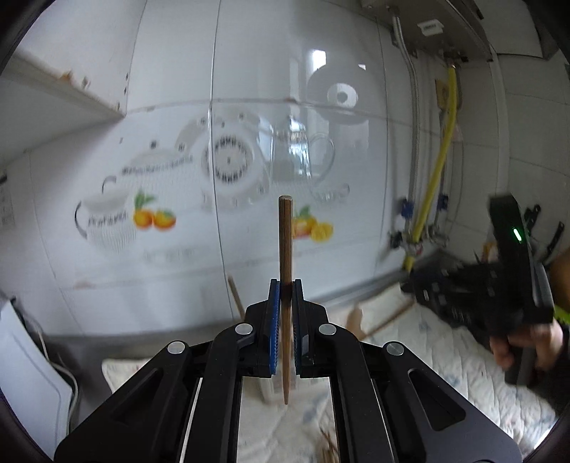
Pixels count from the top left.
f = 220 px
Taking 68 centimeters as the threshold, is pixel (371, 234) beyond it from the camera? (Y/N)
N
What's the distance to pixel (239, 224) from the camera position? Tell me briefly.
Its depth is about 32.4 centimeters.
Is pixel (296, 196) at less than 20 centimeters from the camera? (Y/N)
N
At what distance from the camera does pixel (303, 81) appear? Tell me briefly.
It's 28.7 centimeters away.
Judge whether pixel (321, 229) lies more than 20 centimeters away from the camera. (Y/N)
Y
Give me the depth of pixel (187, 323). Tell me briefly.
About 33.8 centimeters.
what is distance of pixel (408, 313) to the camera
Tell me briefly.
Roughly 50.2 centimeters.
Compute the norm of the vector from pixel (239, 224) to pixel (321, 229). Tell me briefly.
Close to 14.5 centimeters.
